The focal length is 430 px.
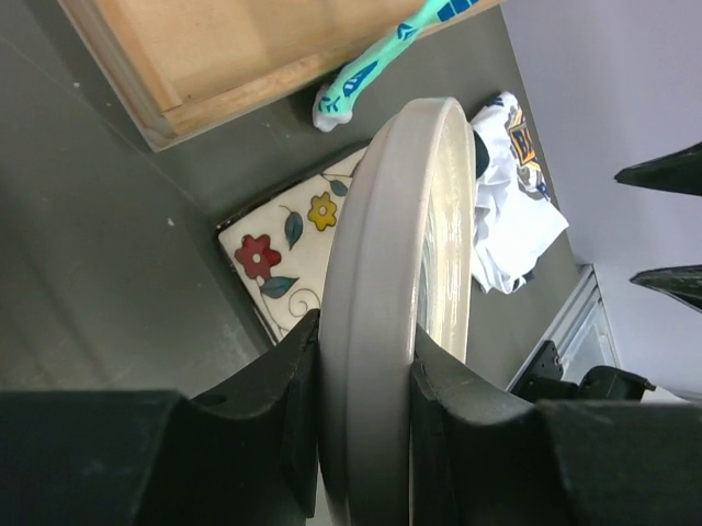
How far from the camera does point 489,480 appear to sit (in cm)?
4.5

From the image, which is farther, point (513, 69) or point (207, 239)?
point (513, 69)

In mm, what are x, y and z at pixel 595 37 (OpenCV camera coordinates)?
(350, -332, 622)

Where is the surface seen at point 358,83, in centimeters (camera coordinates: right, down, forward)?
(0.1, -15.5, 36.8)

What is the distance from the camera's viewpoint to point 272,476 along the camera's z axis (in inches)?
2.51

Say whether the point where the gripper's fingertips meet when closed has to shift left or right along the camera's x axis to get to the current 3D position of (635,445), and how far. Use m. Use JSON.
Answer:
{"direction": "right", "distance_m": 0.020}

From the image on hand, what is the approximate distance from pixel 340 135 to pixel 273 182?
95 millimetres

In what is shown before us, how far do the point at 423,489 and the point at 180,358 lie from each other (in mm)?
290

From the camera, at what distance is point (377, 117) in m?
0.460

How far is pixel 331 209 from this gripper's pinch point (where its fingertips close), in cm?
26.4

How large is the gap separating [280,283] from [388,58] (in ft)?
0.674

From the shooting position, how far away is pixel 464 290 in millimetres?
250

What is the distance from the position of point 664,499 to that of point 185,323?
1.087 ft

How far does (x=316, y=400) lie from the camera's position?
4.23 inches

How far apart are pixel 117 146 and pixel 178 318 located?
0.129 meters

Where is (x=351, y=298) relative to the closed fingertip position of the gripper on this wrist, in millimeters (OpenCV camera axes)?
(-2, -11, -50)

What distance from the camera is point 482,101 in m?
0.587

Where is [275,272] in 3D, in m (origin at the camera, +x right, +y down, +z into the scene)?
(-0.068, 0.007, 0.361)

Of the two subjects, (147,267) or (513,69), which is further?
(513,69)

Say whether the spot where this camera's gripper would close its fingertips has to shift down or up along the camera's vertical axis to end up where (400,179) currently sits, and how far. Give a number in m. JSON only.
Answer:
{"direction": "up", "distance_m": 0.040}

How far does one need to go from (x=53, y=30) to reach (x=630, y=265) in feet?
2.813

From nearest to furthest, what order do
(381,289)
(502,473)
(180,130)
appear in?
(502,473) → (381,289) → (180,130)

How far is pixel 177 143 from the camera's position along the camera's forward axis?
1.025 feet

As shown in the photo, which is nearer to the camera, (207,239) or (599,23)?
(207,239)

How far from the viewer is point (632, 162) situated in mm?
675

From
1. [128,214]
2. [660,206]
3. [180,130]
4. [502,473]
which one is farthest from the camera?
[660,206]

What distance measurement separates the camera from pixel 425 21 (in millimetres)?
311
